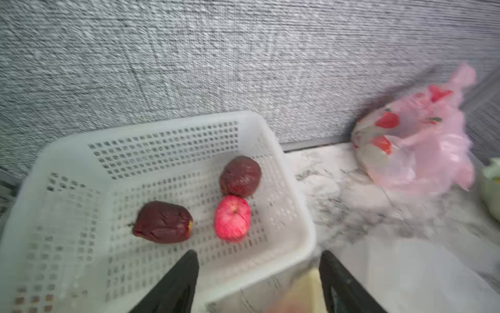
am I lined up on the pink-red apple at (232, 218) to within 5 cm No
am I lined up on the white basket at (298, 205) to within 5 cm No
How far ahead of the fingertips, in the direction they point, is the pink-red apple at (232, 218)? 13.6 cm
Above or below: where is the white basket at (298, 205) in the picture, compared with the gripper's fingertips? Above
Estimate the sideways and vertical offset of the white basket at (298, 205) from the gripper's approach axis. Right: 6.2 cm / down: 8.5 cm
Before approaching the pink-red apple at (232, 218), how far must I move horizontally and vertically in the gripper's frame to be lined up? Left: 3.4 cm / down: 10.6 cm
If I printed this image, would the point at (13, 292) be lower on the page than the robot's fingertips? Yes
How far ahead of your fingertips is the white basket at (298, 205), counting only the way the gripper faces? 13.8 cm
